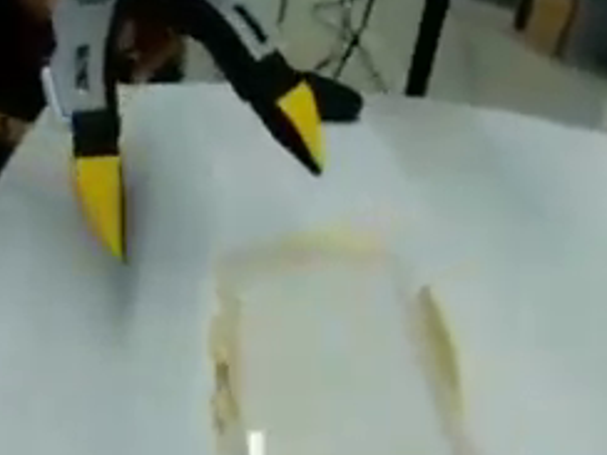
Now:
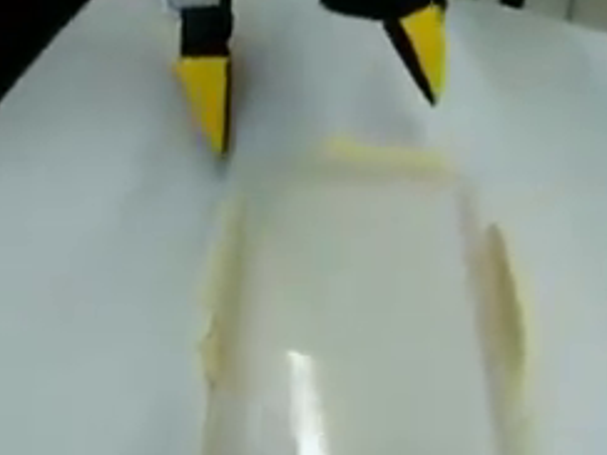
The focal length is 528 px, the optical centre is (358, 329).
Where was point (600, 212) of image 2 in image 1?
[509, 268]
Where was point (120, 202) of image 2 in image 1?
[115, 292]
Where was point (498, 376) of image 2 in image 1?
[443, 401]
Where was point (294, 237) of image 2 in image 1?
[266, 312]
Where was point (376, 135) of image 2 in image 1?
[318, 225]
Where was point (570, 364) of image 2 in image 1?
[499, 386]
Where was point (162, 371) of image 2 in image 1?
[176, 423]
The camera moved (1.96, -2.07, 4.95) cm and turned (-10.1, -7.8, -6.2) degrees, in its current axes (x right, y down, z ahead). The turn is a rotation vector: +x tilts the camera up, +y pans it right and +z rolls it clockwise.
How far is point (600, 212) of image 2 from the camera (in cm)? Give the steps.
In image 1: (509, 268)
Lens distortion: too large to triangulate
Estimated depth ≈ 26.0 cm
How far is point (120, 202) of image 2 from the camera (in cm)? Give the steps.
In image 1: (115, 292)
Lens distortion: too large to triangulate
Estimated depth ≈ 22.0 cm
